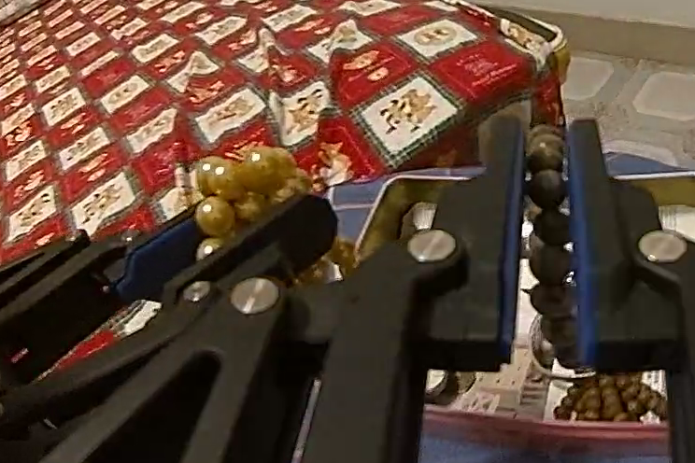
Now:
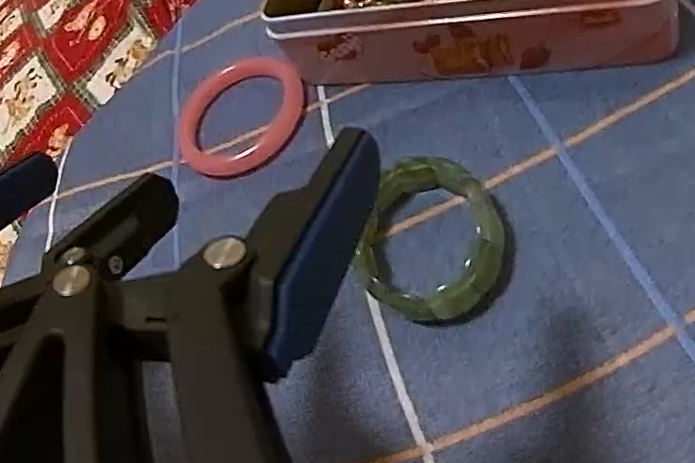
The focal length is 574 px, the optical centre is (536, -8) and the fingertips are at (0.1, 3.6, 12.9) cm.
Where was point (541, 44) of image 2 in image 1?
[581, 443]
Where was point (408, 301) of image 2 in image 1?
out of view
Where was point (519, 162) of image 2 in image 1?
out of view
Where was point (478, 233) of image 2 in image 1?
out of view
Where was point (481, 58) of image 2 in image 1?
[524, 440]
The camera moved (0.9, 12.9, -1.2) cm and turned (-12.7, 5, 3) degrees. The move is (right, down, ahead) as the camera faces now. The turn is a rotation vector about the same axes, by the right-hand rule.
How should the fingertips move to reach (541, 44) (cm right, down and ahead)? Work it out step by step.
Match in image 1: (581, 443)
Lens distortion: too large to triangulate
Estimated depth ≈ 24.9 cm
Right of the camera = (x - centre x) * depth / focal length = (541 - 536) * 24.9 / 574 = 0.2 cm
Down from the camera = (y - centre y) * depth / focal length = (44 - (-8)) * 24.9 / 574 = 2.3 cm
From the fingertips = (right, down, depth) - fingertips = (0.2, 2.3, 24.9) - (0.1, 3.6, 12.9) = (0.1, -1.3, 12.0) cm
If I closed now, would that point be between the fingertips? no
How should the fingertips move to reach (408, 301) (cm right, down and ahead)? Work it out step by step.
Match in image 1: out of view, so can't triangulate
Estimated depth ≈ 16.9 cm
Right of the camera ≈ -4.3 cm
Down from the camera ≈ 10.4 cm
From the fingertips = (right, down, depth) - fingertips = (-4.3, 10.4, 16.9) - (0.1, 3.6, 12.9) = (-4.4, 6.8, 4.0) cm
If I closed now, would that point be between the fingertips? no
